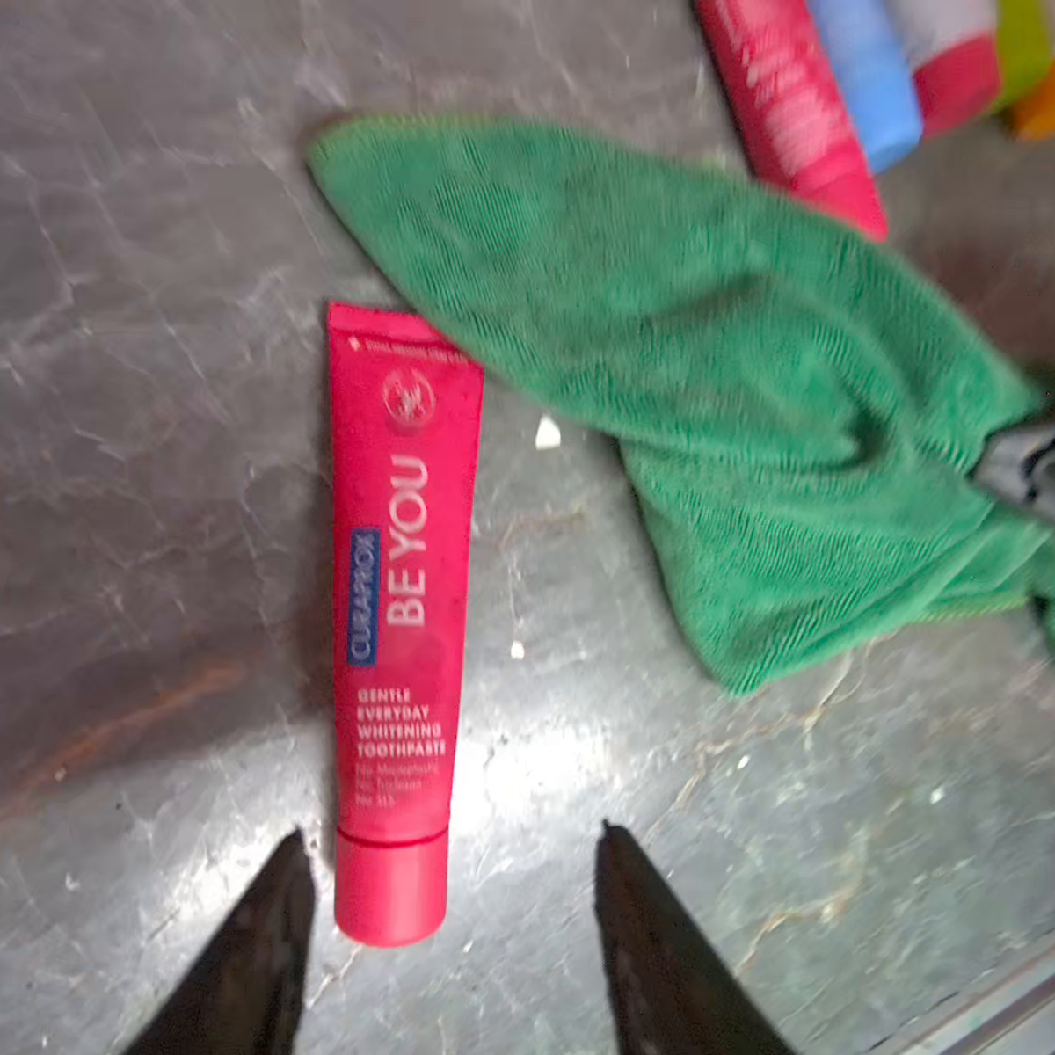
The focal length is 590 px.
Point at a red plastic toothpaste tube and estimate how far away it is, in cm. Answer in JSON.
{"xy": [405, 386], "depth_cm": 16.0}
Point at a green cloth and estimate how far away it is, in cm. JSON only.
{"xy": [798, 393], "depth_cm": 15.7}
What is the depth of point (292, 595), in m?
0.16
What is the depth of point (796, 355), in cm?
15.4
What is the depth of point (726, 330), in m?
0.16
